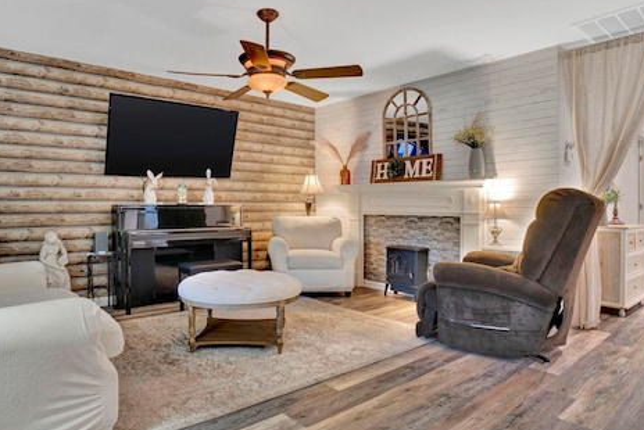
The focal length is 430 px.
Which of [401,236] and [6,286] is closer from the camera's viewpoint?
[6,286]

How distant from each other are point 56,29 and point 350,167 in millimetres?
3874

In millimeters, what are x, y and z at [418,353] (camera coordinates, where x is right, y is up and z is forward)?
(694, -1014, 3209)

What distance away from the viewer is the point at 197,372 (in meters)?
2.73

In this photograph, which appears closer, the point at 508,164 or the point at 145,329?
the point at 145,329

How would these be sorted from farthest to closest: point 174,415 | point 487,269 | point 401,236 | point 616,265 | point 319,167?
point 319,167
point 401,236
point 616,265
point 487,269
point 174,415

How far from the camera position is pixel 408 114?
5389 millimetres

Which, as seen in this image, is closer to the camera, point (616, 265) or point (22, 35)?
point (22, 35)

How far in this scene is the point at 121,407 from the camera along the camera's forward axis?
2217mm

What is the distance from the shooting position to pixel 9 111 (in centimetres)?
384

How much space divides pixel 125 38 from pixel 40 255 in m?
2.16

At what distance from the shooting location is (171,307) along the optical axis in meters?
4.44

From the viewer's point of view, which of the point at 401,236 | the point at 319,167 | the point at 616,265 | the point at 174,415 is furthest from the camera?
the point at 319,167

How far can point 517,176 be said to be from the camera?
442cm

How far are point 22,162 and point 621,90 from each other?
18.3 feet

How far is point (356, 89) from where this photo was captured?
18.3ft

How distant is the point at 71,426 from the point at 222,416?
734 millimetres

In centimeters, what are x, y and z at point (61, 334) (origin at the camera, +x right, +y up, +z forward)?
(-106, -49, 164)

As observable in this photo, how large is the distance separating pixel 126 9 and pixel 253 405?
299 cm

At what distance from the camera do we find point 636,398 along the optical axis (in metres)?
2.59

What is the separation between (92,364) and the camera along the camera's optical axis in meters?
1.74

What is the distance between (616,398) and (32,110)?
517 cm

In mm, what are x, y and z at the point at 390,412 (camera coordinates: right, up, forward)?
(354, -1045, 2297)
